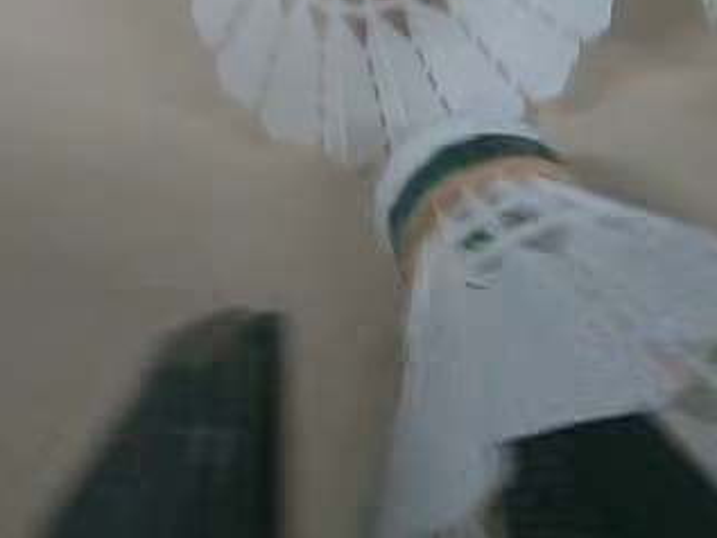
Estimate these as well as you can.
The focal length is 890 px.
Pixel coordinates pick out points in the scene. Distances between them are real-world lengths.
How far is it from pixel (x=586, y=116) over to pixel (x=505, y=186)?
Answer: 42 millimetres
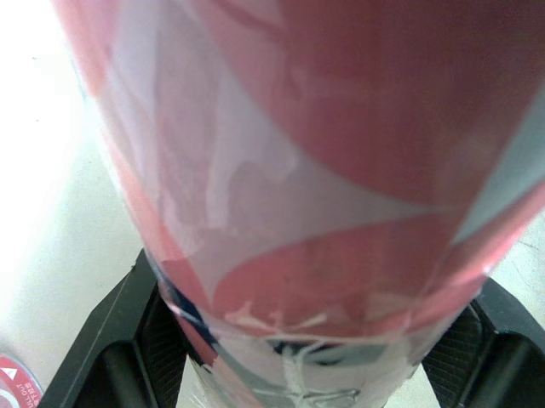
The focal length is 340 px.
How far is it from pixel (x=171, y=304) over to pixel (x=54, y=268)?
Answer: 100 millimetres
